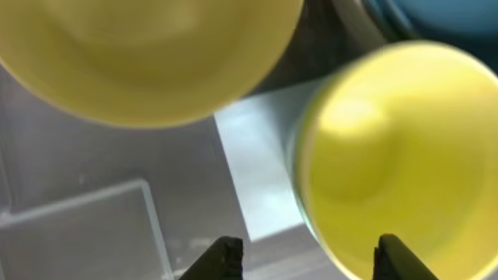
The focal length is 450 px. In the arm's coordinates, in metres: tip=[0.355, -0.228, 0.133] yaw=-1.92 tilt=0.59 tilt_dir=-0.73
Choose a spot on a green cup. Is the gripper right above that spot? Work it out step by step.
Green cup: pixel (419, 169)
Going straight down, the gripper lands at: (229, 187)
Offset right in the picture ~ 0.076 m
Offset up in the picture ~ 0.013 m
Picture right, in the arm's axes = (cos(yaw), sin(yaw)) = (cos(-1.92), sin(-1.92)) = (-0.342, -0.940)
Picture up, in the arm's axes = (-sin(yaw), cos(yaw)) = (0.940, -0.342)
Move = offset right * picture right + offset up * picture up = 0.076 * (-0.342, -0.940) + 0.013 * (0.940, -0.342) = (-0.014, -0.076) m
Goal = tip + move = (0.355, -0.228) + (-0.014, -0.076) = (0.341, -0.304) m
Length of the move = sqrt((-0.014)**2 + (-0.076)**2) = 0.077 m
Lined up (within 0.02 m)? 0.077 >= 0.02, so no
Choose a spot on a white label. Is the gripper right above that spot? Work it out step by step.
White label: pixel (255, 168)
Going straight down, the gripper lands at: (229, 187)
Offset right in the picture ~ 0.013 m
Offset up in the picture ~ 0.010 m
Picture right, in the arm's axes = (cos(yaw), sin(yaw)) = (cos(-1.92), sin(-1.92)) = (-0.342, -0.940)
Picture up, in the arm's axes = (-sin(yaw), cos(yaw)) = (0.940, -0.342)
Move = offset right * picture right + offset up * picture up = 0.013 * (-0.342, -0.940) + 0.010 * (0.940, -0.342) = (0.005, -0.016) m
Goal = tip + move = (0.355, -0.228) + (0.005, -0.016) = (0.360, -0.244) m
Length of the move = sqrt(0.005**2 + (-0.016)**2) = 0.017 m
Lined up (within 0.02 m)? 0.017 < 0.02, so yes
